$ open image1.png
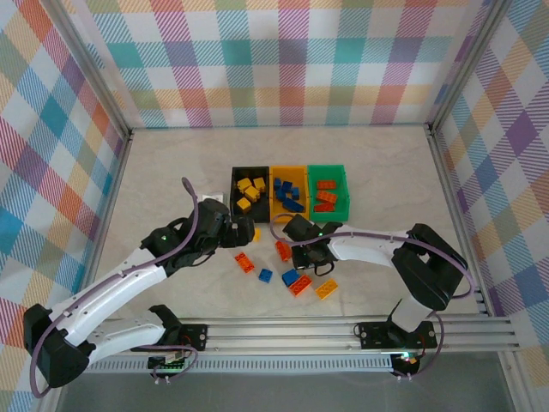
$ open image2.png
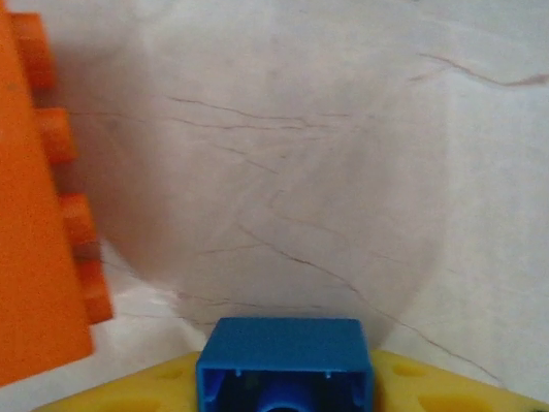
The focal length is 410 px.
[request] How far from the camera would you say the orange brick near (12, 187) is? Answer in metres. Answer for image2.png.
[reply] 0.06
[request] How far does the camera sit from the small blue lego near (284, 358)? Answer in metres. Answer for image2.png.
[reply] 0.08
